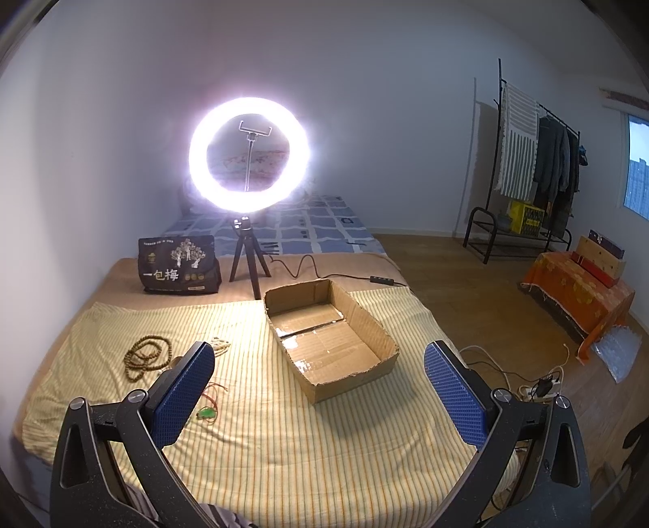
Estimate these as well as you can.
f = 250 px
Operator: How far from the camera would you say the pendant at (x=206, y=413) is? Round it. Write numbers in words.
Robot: Thirty-two centimetres.
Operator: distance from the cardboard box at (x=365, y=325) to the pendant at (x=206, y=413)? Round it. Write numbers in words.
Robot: Thirty-four centimetres.
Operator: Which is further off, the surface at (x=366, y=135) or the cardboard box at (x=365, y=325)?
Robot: The surface at (x=366, y=135).
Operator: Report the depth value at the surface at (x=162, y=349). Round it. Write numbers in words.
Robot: Forty-two centimetres.
